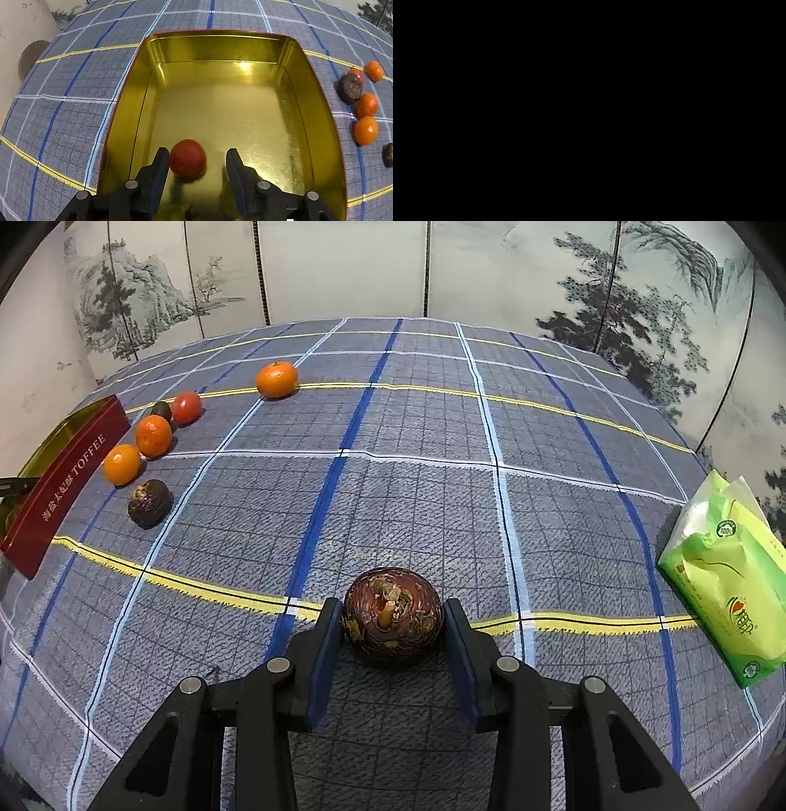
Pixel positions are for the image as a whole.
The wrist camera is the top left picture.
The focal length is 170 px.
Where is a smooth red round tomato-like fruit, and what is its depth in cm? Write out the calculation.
Pixel: (188, 158)
Edge pixels: (172, 171), (204, 150)
Apparent size = √((204 − 172)² + (171 − 150)²) = 38 px
Actual size ≈ 3.0 cm
Depth = focal length × actual size / apparent size = 170 × 3.0 / 38 = 13.4 cm
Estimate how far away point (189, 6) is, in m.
0.312
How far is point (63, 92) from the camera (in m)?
0.212
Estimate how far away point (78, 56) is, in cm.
25.9
